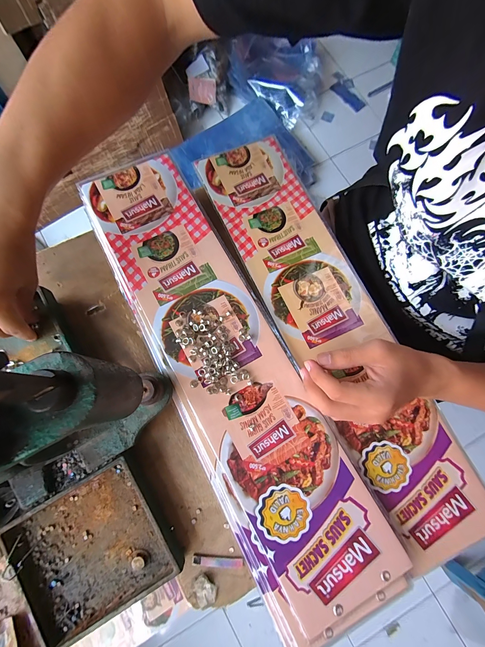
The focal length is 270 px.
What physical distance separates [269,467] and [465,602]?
4.743 ft

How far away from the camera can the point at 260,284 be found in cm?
35.4

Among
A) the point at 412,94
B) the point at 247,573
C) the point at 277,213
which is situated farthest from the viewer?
the point at 277,213

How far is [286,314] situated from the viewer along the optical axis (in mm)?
347

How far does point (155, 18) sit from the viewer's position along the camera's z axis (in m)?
0.24

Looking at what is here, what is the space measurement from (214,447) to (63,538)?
186 mm

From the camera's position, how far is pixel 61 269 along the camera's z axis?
0.35 m

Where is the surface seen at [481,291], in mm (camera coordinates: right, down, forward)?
(269, -33, 324)

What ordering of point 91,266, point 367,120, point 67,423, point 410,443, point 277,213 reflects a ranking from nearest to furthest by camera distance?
point 67,423 < point 410,443 < point 91,266 < point 277,213 < point 367,120

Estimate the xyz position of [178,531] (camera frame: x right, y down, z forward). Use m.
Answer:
(-0.071, 0.232, 0.275)

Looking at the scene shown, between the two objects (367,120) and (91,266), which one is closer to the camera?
(91,266)

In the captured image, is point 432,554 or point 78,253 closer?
point 432,554

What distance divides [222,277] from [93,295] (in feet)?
0.56

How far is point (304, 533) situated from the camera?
0.27m

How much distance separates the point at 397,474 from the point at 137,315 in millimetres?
362

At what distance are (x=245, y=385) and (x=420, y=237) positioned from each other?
26.2 centimetres

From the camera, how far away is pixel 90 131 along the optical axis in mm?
258

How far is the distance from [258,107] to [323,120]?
339 mm

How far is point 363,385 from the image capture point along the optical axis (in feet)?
0.84

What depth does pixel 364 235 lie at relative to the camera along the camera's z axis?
0.42m

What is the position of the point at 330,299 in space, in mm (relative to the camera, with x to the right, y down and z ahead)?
(113, -29, 360)

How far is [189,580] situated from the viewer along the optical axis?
265mm

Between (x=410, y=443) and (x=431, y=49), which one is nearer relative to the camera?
(x=431, y=49)
